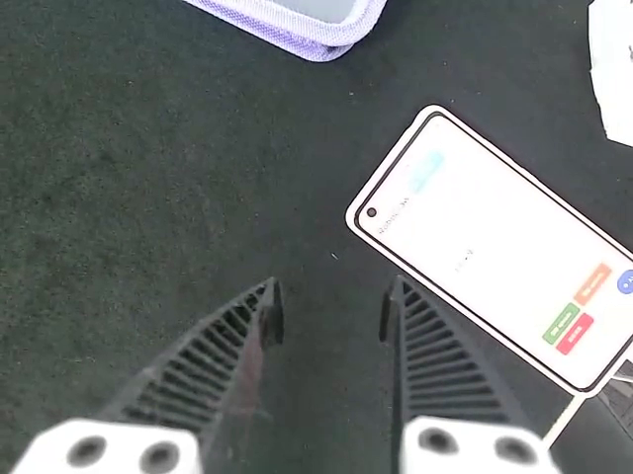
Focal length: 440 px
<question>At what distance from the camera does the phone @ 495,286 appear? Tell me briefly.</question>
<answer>It's about 23.7 centimetres away.</answer>
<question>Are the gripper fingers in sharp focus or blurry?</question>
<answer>Blurry</answer>
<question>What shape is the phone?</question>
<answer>Rectangular with rounded corners</answer>
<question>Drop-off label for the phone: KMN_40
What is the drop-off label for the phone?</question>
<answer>The drop-off label for the phone is KMN_40.</answer>
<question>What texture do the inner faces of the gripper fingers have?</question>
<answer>Ridged, with parallel grooves</answer>
